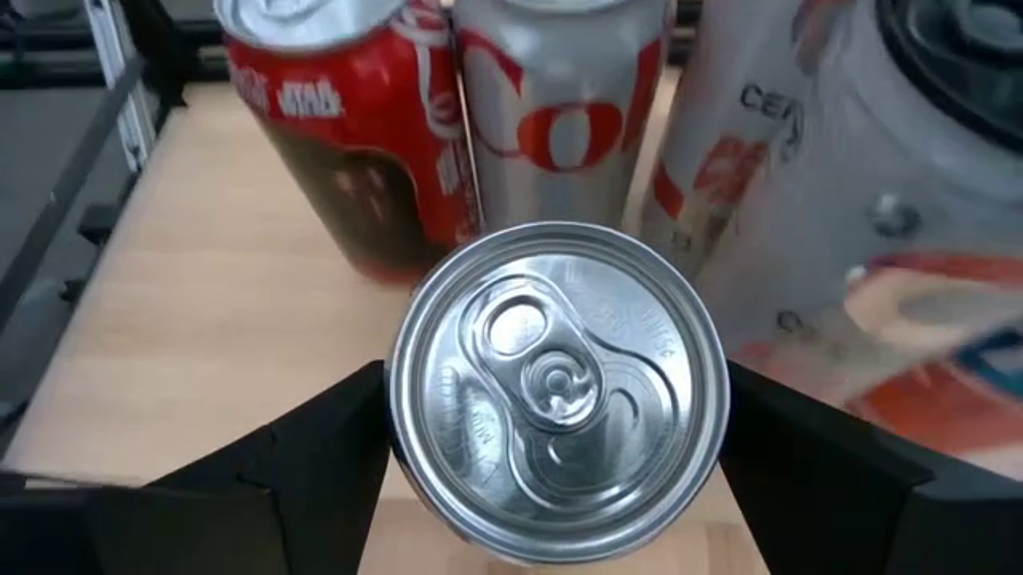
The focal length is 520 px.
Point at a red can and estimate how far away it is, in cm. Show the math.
Location: (328, 146)
Edges: (276, 148), (461, 118)
Span in pixels = √((461 - 276)² + (148 - 118)²) = 187 px
True span ≈ 5.7 cm
Depth = focal length × true span / span in pixels = 520 × 5.7 / 187 = 15.9 cm
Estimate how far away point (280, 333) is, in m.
0.235
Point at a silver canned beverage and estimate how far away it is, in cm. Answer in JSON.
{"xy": [560, 384], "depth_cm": 9.1}
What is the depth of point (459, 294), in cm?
9.5
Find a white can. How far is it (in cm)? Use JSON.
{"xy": [816, 210], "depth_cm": 10.4}
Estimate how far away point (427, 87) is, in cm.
14.6
